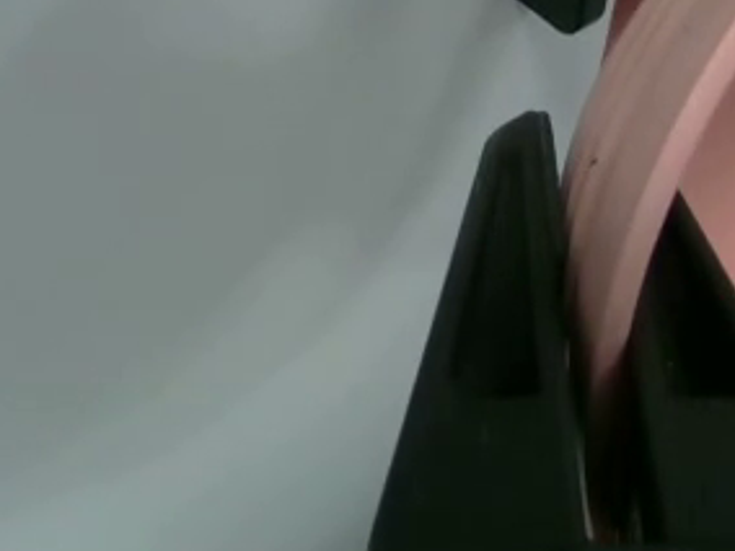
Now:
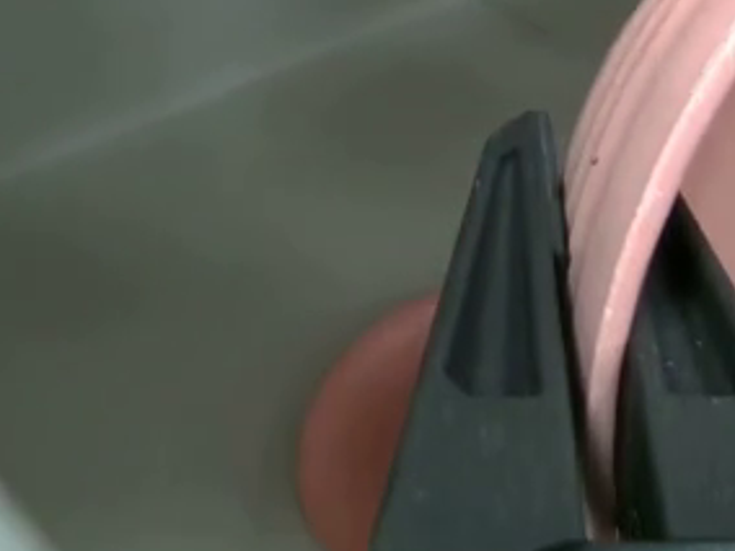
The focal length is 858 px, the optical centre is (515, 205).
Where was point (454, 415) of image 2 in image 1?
on the gripper
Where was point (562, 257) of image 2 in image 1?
on the gripper
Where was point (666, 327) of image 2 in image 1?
on the gripper
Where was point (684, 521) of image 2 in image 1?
on the gripper
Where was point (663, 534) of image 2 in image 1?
on the gripper
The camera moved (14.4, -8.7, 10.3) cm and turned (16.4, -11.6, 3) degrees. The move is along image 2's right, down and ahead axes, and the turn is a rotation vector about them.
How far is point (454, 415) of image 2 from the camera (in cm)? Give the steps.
In image 1: it moves with the camera, so can't triangulate
Estimated depth ≈ 7.3 cm
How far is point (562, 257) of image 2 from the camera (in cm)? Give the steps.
In image 1: it moves with the camera, so can't triangulate
Estimated depth ≈ 9.3 cm
